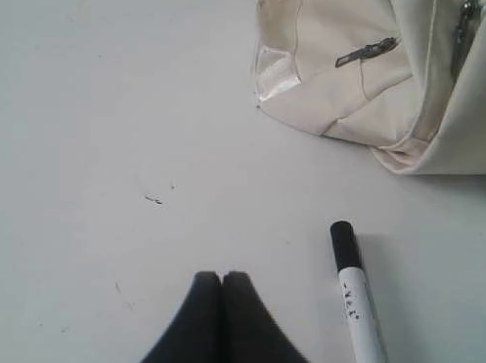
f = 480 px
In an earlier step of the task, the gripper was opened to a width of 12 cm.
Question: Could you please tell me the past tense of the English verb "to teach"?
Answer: Taught

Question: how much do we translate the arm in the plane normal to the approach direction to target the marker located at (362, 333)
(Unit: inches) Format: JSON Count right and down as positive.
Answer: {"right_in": 2.6, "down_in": 2.8}

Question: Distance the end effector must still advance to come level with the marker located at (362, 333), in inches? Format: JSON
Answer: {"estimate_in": 3.2}

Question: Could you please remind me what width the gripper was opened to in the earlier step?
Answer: The gripper was opened to a width of 12 cm.

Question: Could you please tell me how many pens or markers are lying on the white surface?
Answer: Just one

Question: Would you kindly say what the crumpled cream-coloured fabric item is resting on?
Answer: The crumpled cream-coloured fabric item is resting on a white surface.

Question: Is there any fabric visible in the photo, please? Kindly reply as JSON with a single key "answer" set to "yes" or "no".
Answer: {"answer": "yes"}

